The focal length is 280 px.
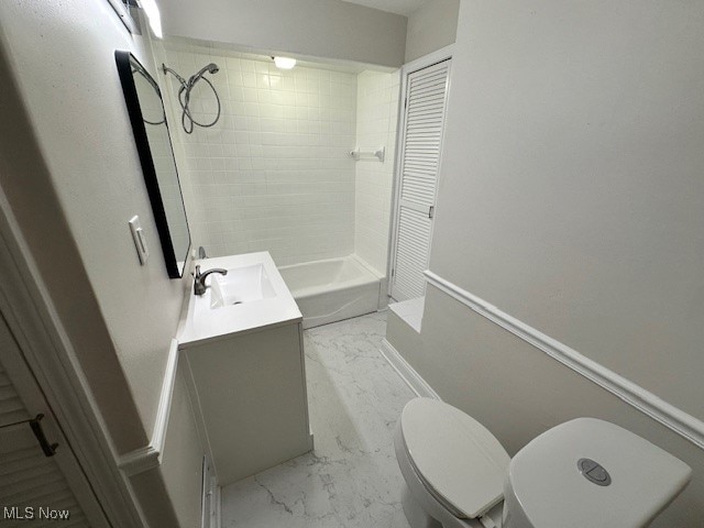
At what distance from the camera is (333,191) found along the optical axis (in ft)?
9.27

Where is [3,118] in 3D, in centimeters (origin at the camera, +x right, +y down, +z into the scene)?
(-46, -19, 37)

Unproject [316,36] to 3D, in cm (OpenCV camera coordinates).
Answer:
(-22, -141, 174)

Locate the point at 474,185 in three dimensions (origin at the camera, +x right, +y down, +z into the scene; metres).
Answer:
(0.50, -0.32, 1.15)

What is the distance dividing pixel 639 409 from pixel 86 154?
1.44 m

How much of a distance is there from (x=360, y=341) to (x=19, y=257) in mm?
2062

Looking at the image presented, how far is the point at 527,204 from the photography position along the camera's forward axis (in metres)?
0.97

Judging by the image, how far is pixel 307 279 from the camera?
296 cm

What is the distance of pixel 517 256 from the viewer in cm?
103

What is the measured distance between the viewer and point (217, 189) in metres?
2.39

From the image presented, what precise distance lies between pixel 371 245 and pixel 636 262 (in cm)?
216

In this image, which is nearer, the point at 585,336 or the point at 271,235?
the point at 585,336

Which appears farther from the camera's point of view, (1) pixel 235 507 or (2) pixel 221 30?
(2) pixel 221 30

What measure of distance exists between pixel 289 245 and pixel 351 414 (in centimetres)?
172

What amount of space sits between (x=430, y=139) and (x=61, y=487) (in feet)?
7.17

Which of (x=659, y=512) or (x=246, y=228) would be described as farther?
(x=246, y=228)

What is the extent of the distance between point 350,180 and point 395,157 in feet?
2.36

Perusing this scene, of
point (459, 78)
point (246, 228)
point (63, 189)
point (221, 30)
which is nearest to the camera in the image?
point (63, 189)

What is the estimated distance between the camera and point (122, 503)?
64cm

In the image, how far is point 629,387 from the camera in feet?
2.55

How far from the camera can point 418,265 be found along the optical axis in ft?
7.28

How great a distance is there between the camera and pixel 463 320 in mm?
1299

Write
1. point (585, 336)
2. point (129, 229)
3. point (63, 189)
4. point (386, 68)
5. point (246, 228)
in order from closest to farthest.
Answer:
point (63, 189)
point (129, 229)
point (585, 336)
point (386, 68)
point (246, 228)
